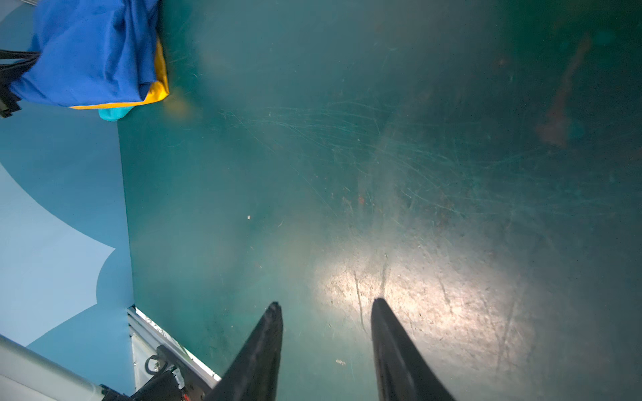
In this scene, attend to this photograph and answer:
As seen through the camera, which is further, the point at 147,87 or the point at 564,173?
the point at 147,87

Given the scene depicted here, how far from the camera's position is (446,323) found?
0.174 m

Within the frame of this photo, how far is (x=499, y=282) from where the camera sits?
154 millimetres

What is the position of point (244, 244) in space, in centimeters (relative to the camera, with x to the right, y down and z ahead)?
(-10.5, 6.9, 30.7)

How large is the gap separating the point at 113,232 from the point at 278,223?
0.559 m

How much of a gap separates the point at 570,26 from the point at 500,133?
0.201 feet

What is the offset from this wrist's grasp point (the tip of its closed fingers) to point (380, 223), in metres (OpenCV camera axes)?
(0.053, -0.023, 0.104)

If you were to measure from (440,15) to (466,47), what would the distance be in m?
0.031

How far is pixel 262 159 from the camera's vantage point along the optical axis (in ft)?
0.905

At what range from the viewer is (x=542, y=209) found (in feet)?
0.459

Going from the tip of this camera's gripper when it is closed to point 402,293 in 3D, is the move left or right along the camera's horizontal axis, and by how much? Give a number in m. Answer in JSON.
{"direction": "right", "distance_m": 0.069}

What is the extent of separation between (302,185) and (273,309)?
160 millimetres

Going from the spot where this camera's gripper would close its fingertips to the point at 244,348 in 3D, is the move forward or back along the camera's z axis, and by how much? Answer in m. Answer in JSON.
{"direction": "back", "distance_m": 0.023}

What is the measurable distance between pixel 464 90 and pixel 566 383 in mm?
186

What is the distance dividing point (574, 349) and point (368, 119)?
196 mm

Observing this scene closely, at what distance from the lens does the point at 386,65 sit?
187mm

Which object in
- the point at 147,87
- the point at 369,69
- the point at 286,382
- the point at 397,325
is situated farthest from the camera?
the point at 147,87

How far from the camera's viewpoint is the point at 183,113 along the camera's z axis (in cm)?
37.4

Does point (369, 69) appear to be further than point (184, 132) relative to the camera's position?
No

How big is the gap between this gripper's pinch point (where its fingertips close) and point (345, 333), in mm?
160

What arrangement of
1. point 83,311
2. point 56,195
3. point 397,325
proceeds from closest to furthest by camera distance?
point 397,325 < point 56,195 < point 83,311

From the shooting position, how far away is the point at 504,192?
15.0 cm

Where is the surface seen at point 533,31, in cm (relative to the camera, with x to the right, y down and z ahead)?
(12.9, -9.0, 13.7)

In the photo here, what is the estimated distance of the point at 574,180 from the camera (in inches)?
5.17

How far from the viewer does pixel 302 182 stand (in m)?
0.244

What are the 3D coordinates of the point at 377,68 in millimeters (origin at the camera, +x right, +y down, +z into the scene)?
(47, -97, 191)

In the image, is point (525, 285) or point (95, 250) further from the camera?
point (95, 250)
